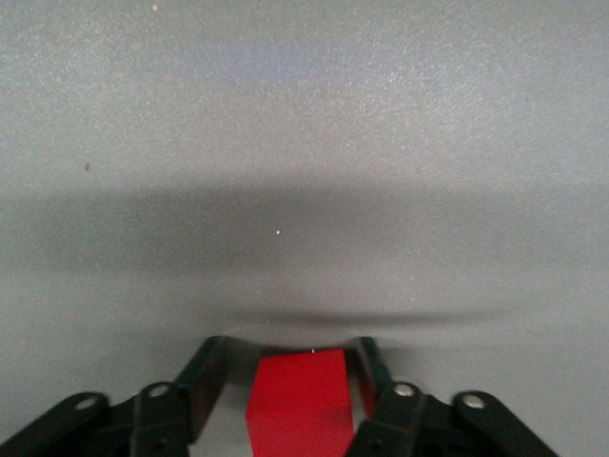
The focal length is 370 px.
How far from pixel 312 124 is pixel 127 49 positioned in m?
0.069

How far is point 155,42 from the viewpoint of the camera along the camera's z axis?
0.125 metres

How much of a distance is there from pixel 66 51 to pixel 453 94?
5.34 inches

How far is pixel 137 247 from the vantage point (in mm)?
140

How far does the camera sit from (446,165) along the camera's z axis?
13.5 cm

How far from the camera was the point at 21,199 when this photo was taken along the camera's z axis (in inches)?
5.36

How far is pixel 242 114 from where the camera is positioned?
130 mm

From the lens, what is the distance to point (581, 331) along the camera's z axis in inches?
5.85

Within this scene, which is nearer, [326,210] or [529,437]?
[529,437]

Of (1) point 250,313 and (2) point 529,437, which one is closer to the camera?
(2) point 529,437

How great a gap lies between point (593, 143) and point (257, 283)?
0.135m

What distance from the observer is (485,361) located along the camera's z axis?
0.496ft

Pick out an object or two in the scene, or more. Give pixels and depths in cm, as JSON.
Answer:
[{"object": "red cube", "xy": [297, 404], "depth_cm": 12.1}]

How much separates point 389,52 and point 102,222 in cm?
12.1

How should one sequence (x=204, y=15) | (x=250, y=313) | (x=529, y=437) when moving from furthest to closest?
(x=250, y=313), (x=204, y=15), (x=529, y=437)

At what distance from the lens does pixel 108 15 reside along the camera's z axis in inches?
4.87

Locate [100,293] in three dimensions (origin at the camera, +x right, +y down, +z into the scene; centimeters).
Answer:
(-8.1, 2.5, 14.4)

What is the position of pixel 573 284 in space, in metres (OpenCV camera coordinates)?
(0.105, 0.021, 0.144)
